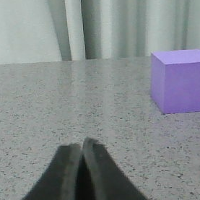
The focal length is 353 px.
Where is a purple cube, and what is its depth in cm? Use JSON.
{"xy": [184, 80], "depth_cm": 39.5}
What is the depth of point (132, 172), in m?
0.297
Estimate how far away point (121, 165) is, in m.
0.309
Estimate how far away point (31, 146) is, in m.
0.353
